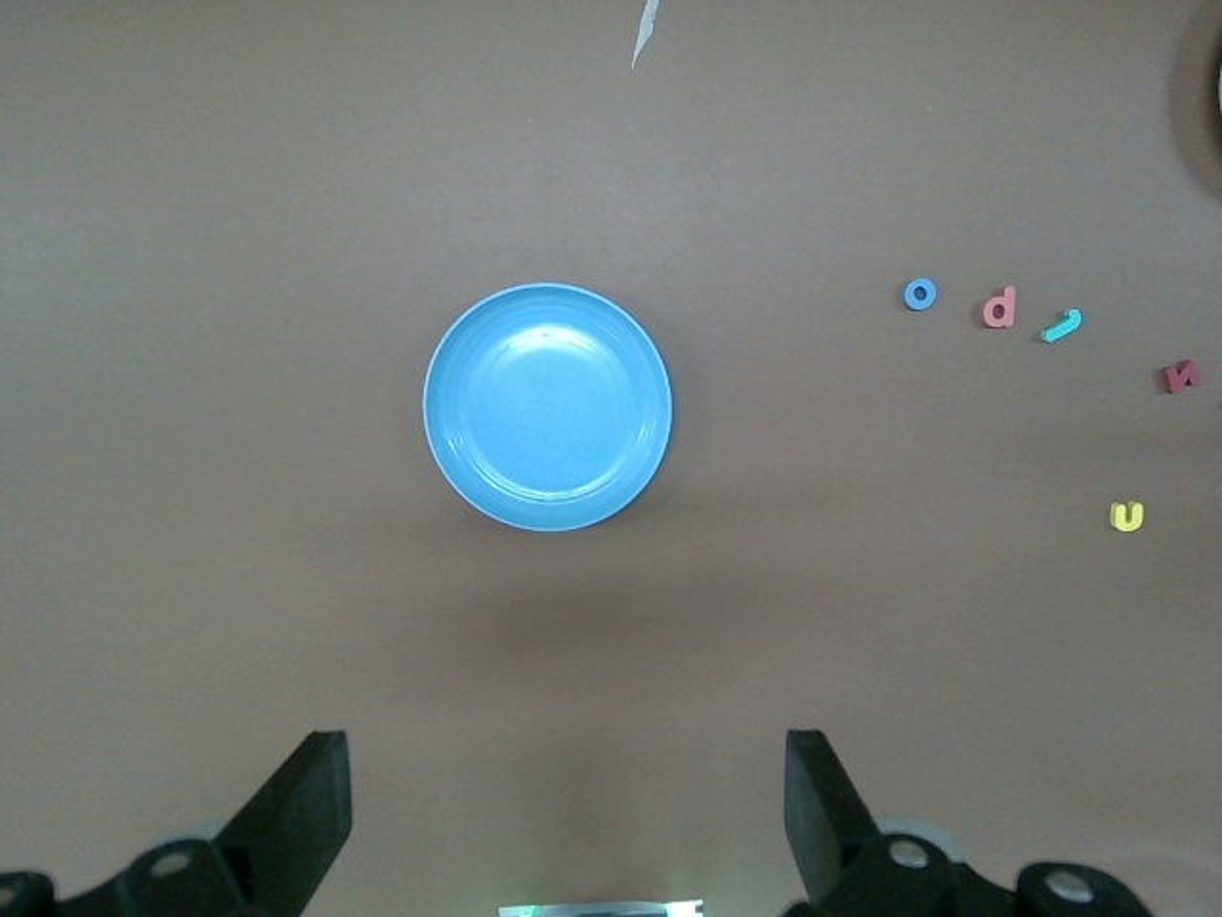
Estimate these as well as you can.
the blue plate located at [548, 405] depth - 601 mm
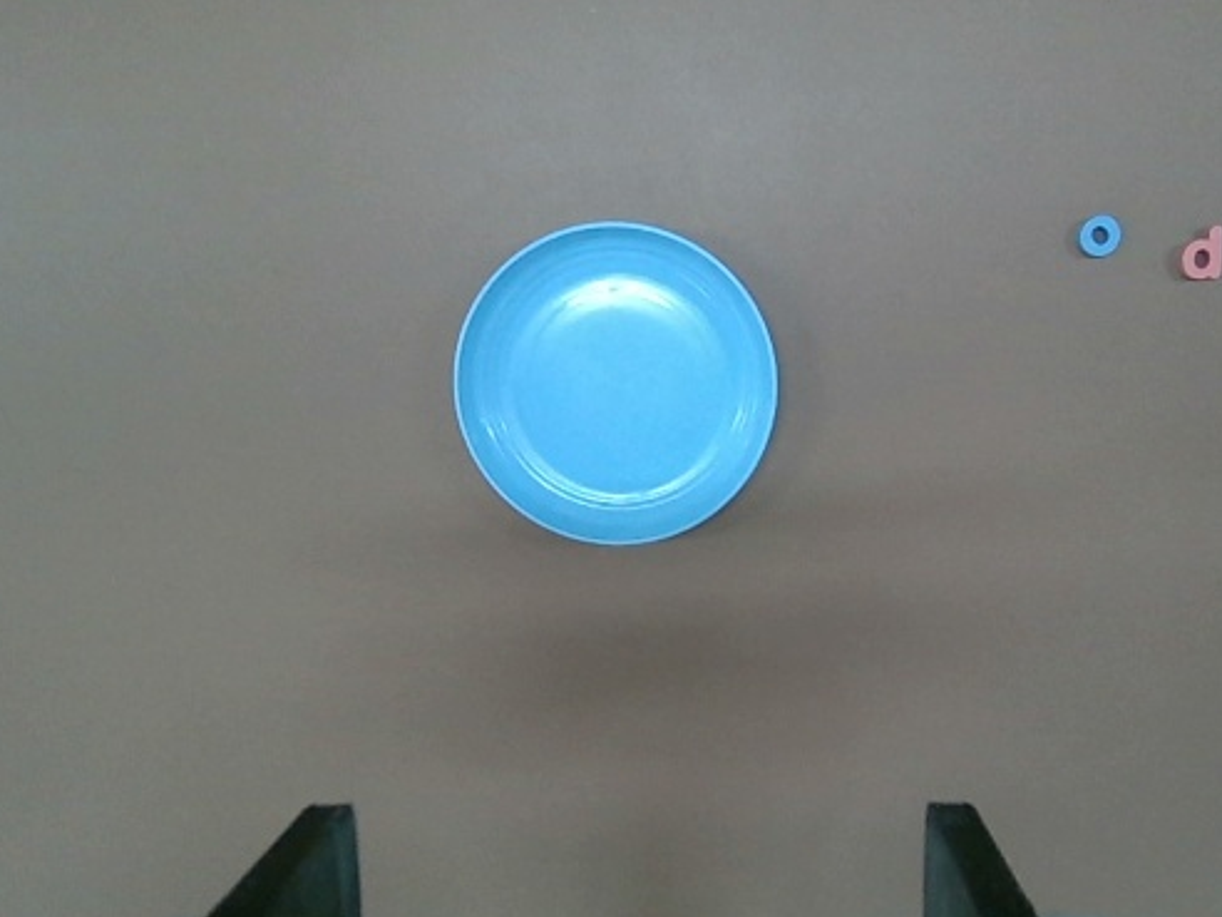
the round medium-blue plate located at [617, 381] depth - 602 mm
